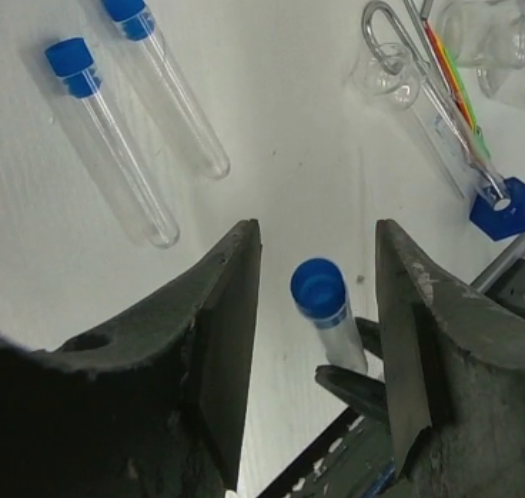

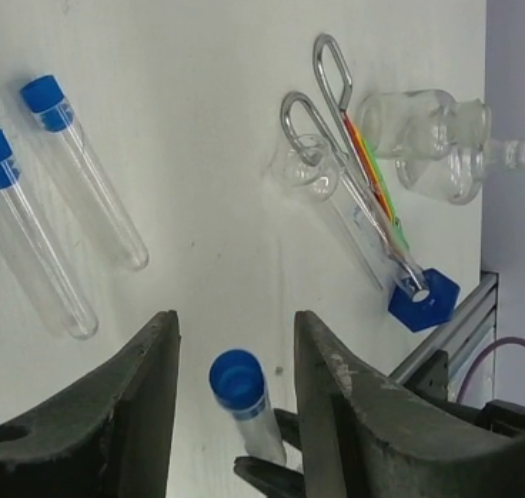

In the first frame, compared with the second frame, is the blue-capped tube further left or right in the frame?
right
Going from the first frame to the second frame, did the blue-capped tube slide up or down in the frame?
down
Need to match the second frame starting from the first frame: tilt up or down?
up
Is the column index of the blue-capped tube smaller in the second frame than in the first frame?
yes
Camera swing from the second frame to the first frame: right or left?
left
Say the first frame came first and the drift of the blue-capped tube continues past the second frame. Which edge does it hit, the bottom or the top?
the bottom
